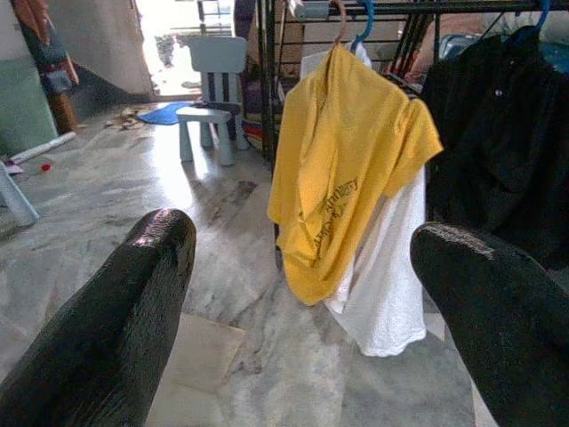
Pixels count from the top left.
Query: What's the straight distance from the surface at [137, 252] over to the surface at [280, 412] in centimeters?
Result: Looks like 92.2cm.
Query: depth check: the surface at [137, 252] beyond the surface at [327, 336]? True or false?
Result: false
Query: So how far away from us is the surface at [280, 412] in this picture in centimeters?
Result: 86.8cm, roughly.
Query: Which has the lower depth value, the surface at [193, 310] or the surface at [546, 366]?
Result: The nearer one is the surface at [546, 366].
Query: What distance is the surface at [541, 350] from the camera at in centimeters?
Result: 6.2cm from the camera.
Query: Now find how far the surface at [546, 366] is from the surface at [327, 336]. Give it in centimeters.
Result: roughly 104.3cm
